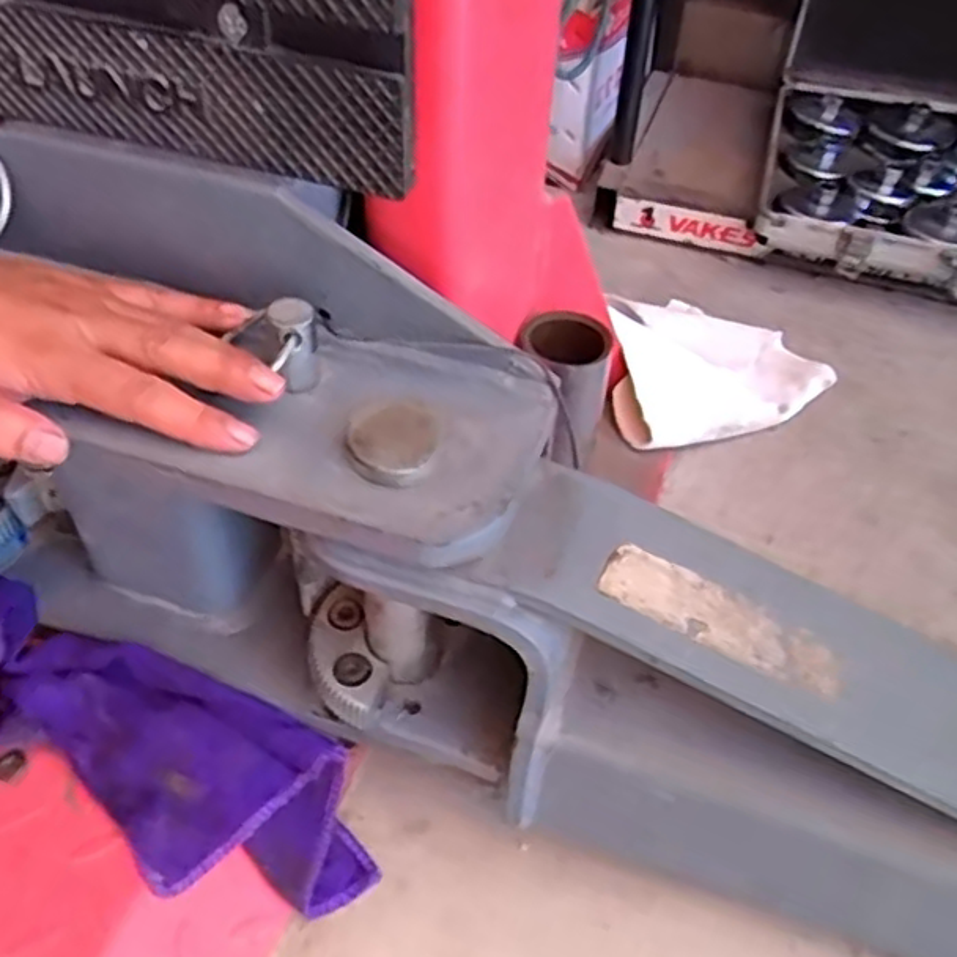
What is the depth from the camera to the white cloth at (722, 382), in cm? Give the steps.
Edge pixels: (615, 388), (831, 387)
Actual span parallel to the image plane ≈ 18.7 cm
Span in pixels = √((831 − 615)² + (388 − 387)²) = 216 px
Focal length ≈ 910 px
Depth = focal length × actual span ÷ span in pixels = 910 × 18.7 ÷ 216 = 78.8 cm
